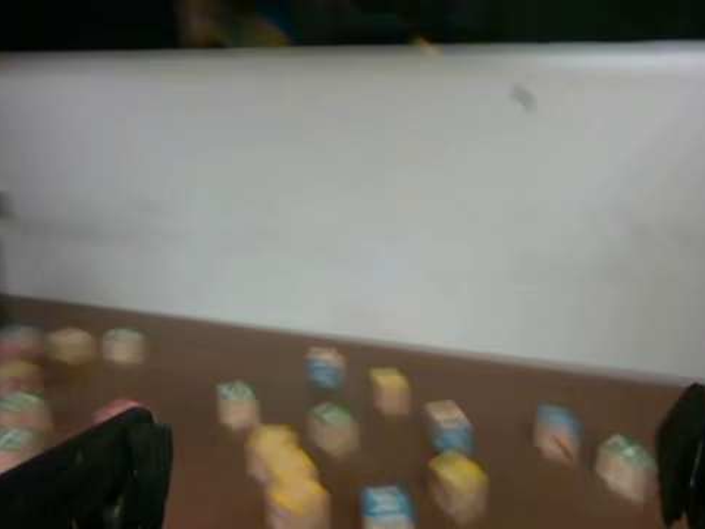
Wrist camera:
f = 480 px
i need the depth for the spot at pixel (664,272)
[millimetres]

About 537 millimetres.

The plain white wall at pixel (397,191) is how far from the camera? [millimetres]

That's 613 millimetres.

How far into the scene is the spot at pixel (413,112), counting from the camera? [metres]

It's 0.579 metres away.

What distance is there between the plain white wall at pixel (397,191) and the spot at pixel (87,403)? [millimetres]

My estimate is 426 millimetres.

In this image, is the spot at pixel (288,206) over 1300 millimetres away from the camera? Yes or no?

no

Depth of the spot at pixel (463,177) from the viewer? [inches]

Roughly 22.9 inches from the viewpoint.

